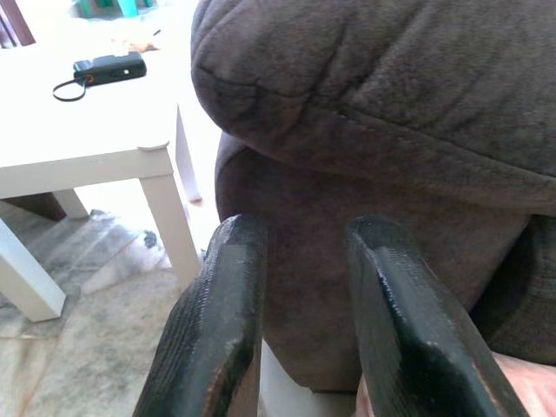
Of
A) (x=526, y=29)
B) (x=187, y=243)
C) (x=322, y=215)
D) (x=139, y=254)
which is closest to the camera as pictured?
(x=526, y=29)

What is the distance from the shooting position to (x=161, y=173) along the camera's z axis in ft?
1.55

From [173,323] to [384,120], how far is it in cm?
11.4

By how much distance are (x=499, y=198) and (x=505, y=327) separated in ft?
0.60

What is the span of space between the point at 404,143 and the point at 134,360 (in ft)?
2.10

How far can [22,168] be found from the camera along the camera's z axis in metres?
0.43

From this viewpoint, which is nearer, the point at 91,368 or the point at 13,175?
the point at 13,175

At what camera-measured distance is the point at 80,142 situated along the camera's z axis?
456mm

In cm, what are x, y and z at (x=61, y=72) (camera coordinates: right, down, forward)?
(-40.1, -24.6, 63.6)

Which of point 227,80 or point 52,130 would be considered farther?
point 52,130

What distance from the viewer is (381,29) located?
12.7 cm

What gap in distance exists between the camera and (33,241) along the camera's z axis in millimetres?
828

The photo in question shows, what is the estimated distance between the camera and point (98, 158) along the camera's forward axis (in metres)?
0.44

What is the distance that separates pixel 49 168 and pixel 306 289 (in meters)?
0.36

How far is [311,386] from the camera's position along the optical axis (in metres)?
0.48

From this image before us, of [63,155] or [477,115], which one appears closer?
[477,115]

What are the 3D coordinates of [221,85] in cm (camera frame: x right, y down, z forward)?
(-2.4, -5.0, 14.4)

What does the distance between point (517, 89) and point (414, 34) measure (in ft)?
0.15

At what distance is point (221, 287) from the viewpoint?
63 mm

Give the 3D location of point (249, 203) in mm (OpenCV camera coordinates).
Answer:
(-20, -2, 233)

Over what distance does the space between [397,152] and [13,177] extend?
479mm

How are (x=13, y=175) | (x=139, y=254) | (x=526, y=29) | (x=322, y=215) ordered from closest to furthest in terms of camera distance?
(x=526, y=29) < (x=322, y=215) < (x=13, y=175) < (x=139, y=254)

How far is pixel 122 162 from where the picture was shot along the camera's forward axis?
45.0cm
